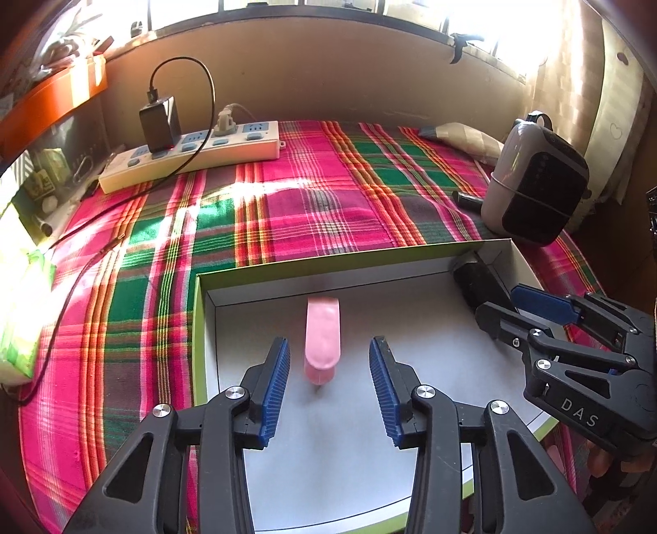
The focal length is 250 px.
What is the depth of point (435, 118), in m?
0.434
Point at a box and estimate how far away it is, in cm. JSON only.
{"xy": [329, 473], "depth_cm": 10.5}
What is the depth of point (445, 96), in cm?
38.8
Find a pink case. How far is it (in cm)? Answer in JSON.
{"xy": [322, 323], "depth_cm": 13.2}
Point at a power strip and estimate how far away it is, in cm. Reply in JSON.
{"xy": [256, 141], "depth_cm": 25.1}
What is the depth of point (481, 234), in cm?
23.0
